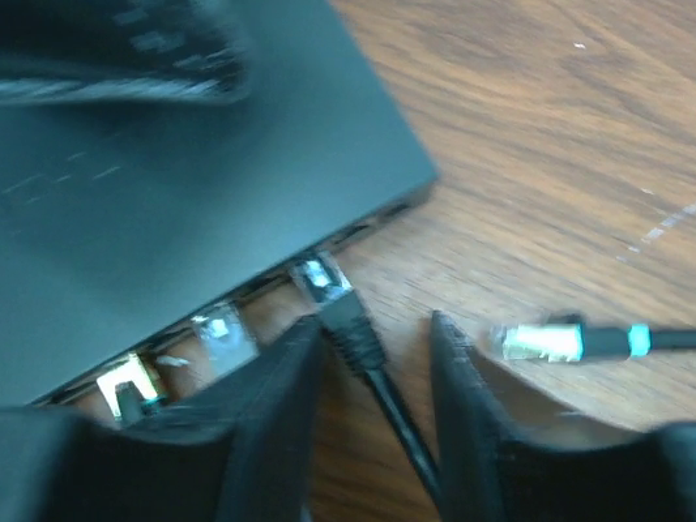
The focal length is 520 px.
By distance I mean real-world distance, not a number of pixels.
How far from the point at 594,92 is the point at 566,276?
6.4 cm

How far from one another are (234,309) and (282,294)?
1.8 centimetres

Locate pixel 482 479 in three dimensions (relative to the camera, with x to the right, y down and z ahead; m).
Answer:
(0.019, 0.030, 0.070)

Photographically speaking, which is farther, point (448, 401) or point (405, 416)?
point (405, 416)

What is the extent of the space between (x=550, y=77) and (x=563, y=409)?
4.98 inches

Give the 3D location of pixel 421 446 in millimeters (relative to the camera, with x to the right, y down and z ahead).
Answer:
(21, 53, 145)

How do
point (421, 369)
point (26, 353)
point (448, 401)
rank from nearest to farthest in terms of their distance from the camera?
1. point (448, 401)
2. point (26, 353)
3. point (421, 369)

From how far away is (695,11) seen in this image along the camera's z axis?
17.2cm

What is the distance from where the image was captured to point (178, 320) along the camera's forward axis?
0.13m

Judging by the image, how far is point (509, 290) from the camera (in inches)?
6.11

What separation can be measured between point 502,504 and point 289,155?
0.10 m

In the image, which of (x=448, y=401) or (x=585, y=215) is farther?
(x=585, y=215)

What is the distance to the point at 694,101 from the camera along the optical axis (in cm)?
16.5

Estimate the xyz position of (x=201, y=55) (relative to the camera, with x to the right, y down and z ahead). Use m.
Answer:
(-0.031, -0.044, 0.110)

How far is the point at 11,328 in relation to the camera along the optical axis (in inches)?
5.23

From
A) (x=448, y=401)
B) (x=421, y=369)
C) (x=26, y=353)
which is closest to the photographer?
(x=448, y=401)

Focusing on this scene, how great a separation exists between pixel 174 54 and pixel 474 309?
0.345ft

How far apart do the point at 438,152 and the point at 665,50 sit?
8.8 cm

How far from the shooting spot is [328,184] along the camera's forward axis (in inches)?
5.43

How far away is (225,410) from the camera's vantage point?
81 mm

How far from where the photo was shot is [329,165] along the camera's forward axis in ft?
0.46

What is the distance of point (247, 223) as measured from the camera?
13.6cm

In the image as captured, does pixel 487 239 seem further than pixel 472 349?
Yes
